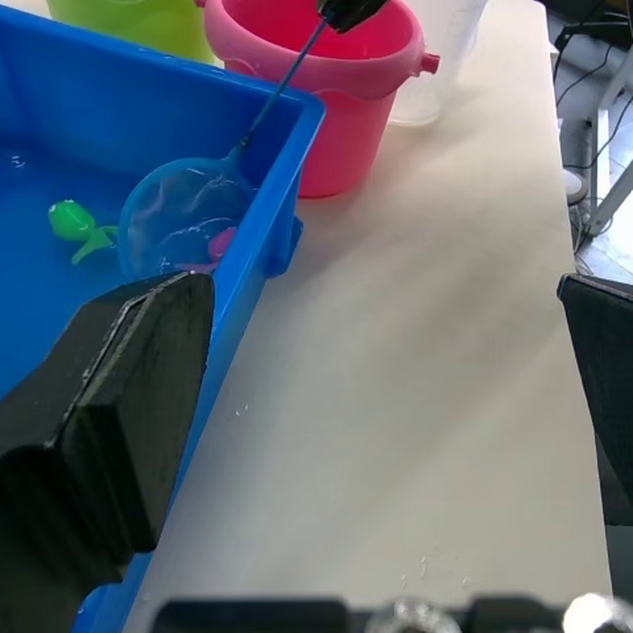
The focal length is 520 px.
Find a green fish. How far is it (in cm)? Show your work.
Location: (71, 220)
Opposite edges: (69, 200), (95, 249)
Size in pixels = √((95 - 69)² + (249 - 200)²) = 55 px
Physical size ≈ 2.7 cm
Depth = focal length × physical size / size in pixels = 520 × 2.7 / 55 = 25.5 cm
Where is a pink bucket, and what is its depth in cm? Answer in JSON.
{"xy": [358, 69], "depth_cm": 25.4}
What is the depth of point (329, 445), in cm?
22.5
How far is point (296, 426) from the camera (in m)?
0.227
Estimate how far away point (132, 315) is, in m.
0.068
